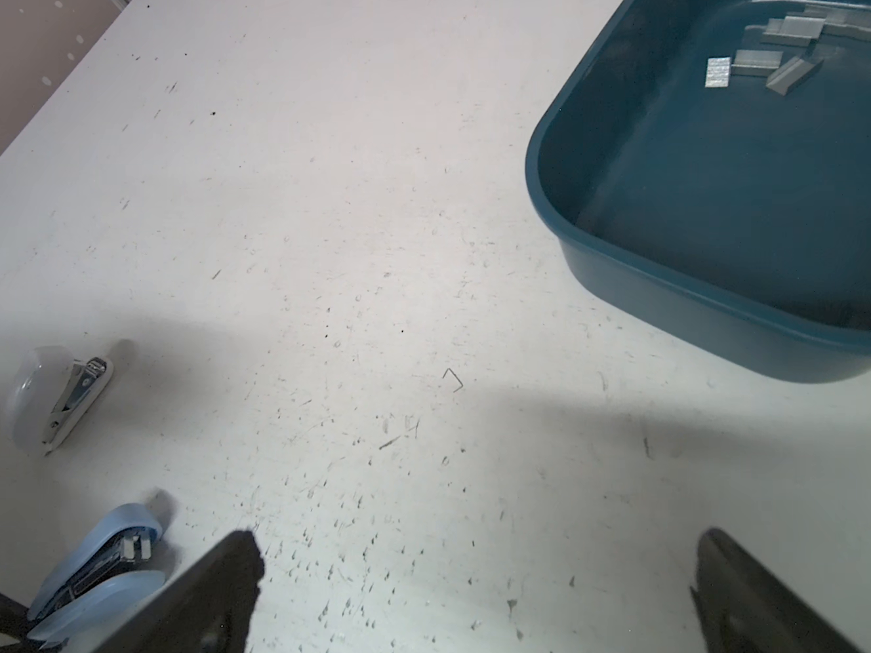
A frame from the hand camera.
**After turning the image a quarter turn clockwise, would the white stapler seen at (52, 402) sit below or above the staples seen at (804, 31)?**
Above.

**Suppose the wrist-camera picture is spun 180 degrees. Of the white stapler seen at (52, 402) or the staples seen at (804, 31), which ends up closer to the image's bottom?**
The staples.

**With y measured upward from the image's bottom edge, which of the staples seen at (804, 31) or the white stapler seen at (52, 402) comes first when sorting by y ascending?**
The white stapler.

**If the gripper's shell got scuffed by the white stapler seen at (52, 402), which side, right or left in the camera's view, would the scuff least likely be on?**
Right.

